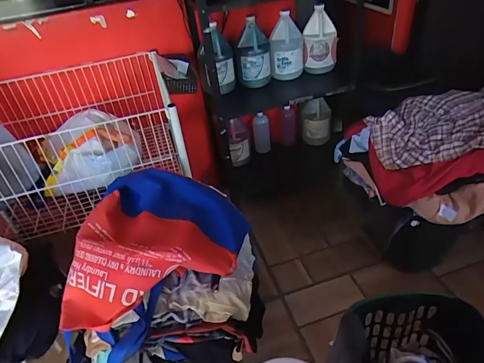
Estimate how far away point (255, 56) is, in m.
1.49
